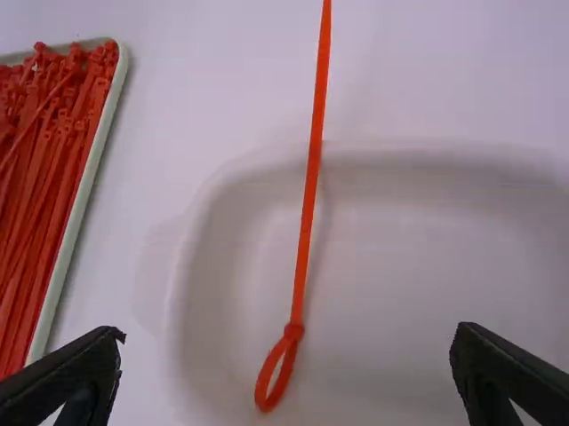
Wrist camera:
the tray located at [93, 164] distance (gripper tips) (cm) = 24
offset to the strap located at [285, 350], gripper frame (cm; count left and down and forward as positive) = [0, 7, 7]
